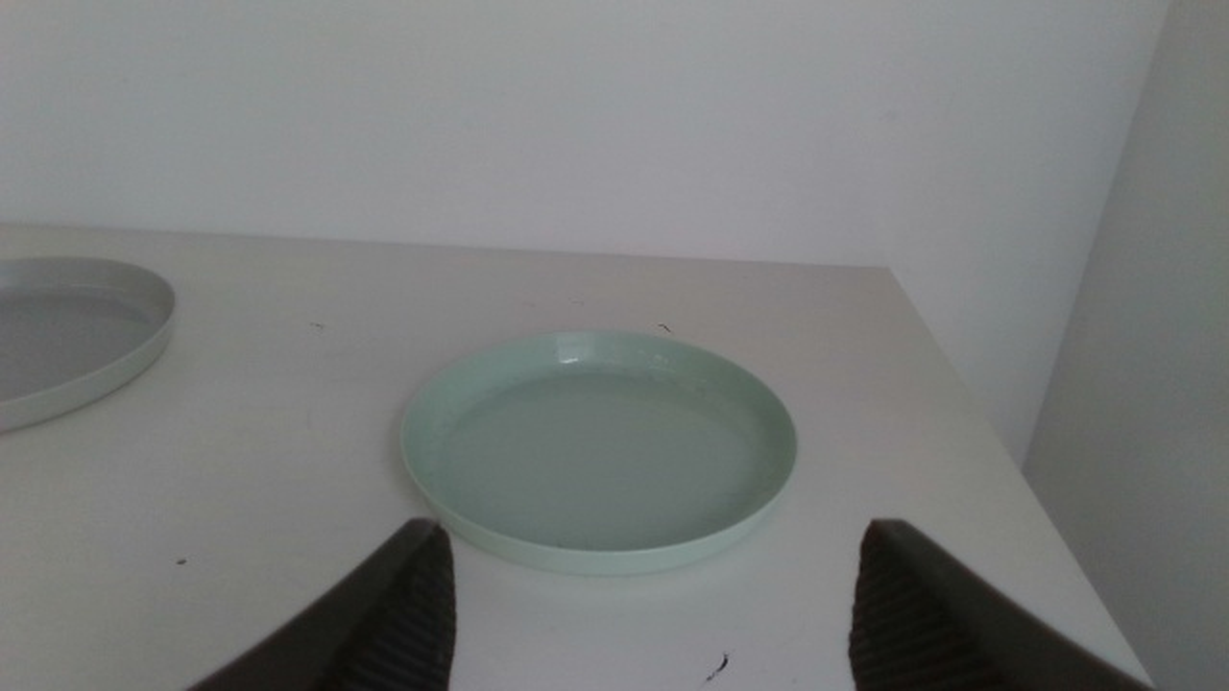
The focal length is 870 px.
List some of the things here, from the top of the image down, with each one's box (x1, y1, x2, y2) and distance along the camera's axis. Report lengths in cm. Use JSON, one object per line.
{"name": "gray plate", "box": [0, 257, 175, 432], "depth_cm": 50.4}
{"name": "light green plate", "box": [401, 332, 795, 574], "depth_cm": 42.3}

